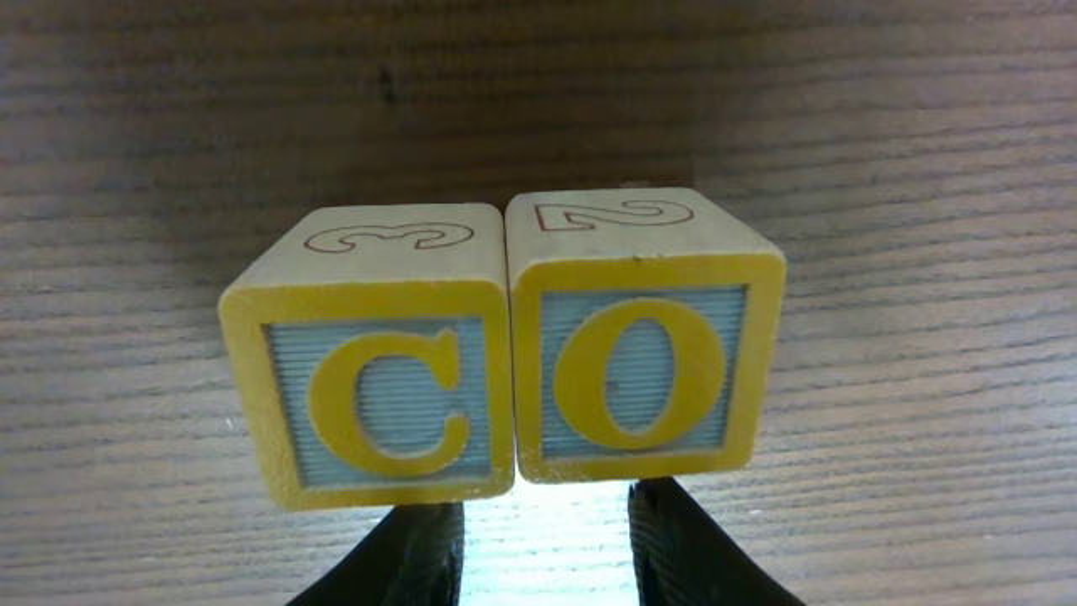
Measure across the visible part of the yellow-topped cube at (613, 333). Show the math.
Real size ≈ 2.9 cm
Edges: (514, 338), (777, 325)
Size in the image = √((777 − 514)² + (338 − 325)²) = 263 px
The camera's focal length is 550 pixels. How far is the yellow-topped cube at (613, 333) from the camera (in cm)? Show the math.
Depth = focal length × real size / size in the image = 550 × 2.9 / 263 = 6.1 cm
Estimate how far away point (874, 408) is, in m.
0.11
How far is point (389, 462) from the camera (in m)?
0.06
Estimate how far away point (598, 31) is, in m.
0.07
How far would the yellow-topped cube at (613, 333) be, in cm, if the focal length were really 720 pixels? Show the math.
Depth = focal length × real size / size in the image = 720 × 2.9 / 263 = 7.9 cm
